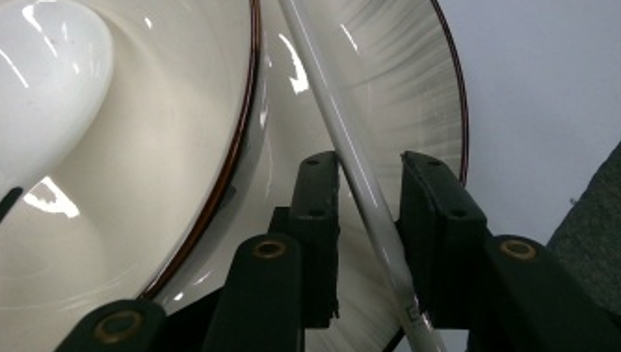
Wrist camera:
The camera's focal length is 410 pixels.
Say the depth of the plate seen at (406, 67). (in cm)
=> Roughly 12.2 centimetres
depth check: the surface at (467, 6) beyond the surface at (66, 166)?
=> Yes
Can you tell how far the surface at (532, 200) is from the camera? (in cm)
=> Roughly 14.0 centimetres
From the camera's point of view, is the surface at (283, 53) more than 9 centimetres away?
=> Yes
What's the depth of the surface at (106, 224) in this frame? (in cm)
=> Roughly 12.0 centimetres
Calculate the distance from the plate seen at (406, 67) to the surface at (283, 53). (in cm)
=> Roughly 4.3 centimetres
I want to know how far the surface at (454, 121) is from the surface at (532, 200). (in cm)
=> Roughly 5.6 centimetres
